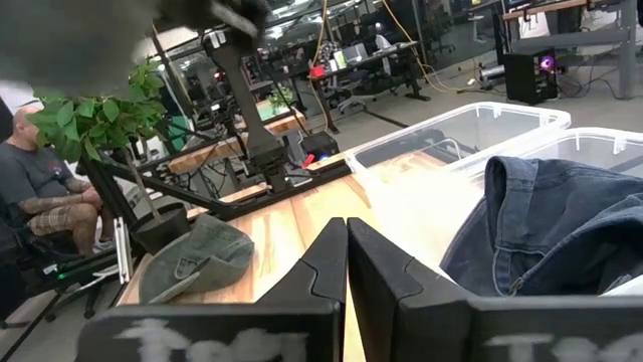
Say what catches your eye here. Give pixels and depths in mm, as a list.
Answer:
- person (29,191): 1929 mm

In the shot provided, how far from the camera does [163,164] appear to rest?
71.41 inches

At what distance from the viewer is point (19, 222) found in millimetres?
1939

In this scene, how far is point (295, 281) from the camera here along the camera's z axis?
6.5cm

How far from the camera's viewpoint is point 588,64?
9.815 ft

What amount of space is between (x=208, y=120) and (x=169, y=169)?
1.135 feet

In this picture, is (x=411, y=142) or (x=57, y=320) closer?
(x=411, y=142)

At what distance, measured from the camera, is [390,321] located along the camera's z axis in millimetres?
64

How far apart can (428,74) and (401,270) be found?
5.070m

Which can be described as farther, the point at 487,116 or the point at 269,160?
the point at 269,160

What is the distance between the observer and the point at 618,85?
269.0cm

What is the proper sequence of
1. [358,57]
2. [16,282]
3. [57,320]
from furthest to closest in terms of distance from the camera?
1. [358,57]
2. [57,320]
3. [16,282]

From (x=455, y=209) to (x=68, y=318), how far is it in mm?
3115

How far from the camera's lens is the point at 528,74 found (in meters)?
3.040

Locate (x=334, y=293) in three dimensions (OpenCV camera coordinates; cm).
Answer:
(0.2, 2.1, 6.1)

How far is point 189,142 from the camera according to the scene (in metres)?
2.056

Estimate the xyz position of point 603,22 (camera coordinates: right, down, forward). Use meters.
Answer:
(2.478, -1.381, 2.835)

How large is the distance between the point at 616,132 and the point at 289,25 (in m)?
4.593
